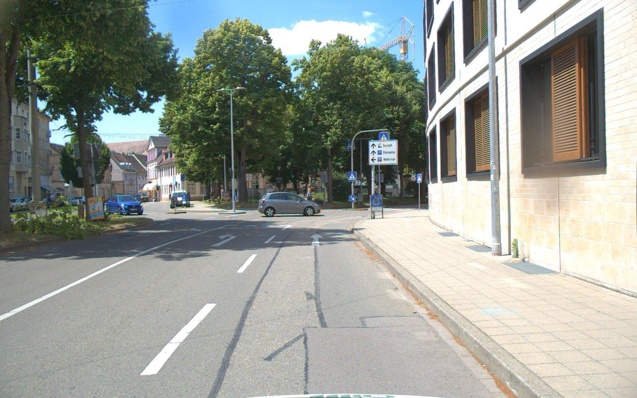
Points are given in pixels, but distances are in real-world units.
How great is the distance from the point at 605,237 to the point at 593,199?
0.59 m

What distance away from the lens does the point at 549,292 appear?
276 inches

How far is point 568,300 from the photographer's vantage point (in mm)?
6440

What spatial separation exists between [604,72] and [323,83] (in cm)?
4204

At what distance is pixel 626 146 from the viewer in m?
6.84

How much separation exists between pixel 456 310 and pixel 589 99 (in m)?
4.22

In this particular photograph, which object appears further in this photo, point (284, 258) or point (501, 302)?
point (284, 258)

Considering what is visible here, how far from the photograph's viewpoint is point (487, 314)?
5.92 metres

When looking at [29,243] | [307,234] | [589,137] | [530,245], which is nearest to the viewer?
[589,137]

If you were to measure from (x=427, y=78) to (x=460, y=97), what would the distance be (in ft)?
31.6

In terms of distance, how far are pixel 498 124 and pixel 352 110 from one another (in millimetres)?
41932

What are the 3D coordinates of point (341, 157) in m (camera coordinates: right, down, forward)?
(1.72, -3.61, 52.96)

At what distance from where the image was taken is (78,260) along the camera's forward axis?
38.5 feet

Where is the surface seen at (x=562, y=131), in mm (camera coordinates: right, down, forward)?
(4024, -1034, 9028)

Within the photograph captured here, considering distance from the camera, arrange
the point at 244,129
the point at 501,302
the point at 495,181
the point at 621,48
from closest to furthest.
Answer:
the point at 501,302 < the point at 621,48 < the point at 495,181 < the point at 244,129

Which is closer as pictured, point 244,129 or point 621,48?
point 621,48

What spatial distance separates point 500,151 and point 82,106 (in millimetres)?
22021

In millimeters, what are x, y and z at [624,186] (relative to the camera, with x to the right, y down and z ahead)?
(3896, -112, 6936)

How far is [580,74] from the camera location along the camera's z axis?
27.2 ft

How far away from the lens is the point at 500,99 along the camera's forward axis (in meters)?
11.6

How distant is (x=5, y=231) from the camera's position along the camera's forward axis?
17263 millimetres

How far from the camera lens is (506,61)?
441 inches

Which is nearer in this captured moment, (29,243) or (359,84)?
(29,243)
